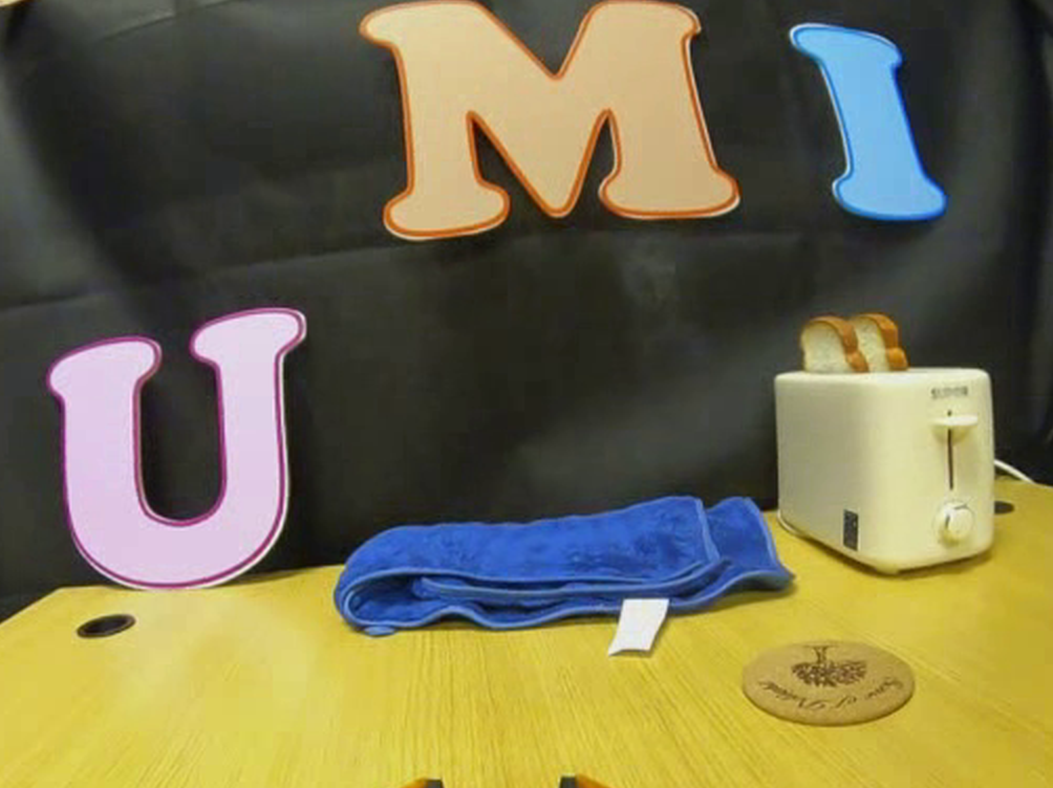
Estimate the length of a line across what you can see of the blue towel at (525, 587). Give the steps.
True size ≈ 32.1 cm
Opposite edges: (339, 608), (779, 559)
Size in the image = √((779 - 339)² + (608 - 559)²) = 443 px
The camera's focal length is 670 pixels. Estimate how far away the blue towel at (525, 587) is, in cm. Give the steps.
Distance = focal length · true size / size in the image = 670 · 32.1 / 443 = 48.5 cm
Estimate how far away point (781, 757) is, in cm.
25.8
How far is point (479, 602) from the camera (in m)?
0.455
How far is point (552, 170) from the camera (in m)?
0.547
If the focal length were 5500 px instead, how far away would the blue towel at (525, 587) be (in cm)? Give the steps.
Distance = focal length · true size / size in the image = 5500 · 32.1 / 443 = 398.5 cm
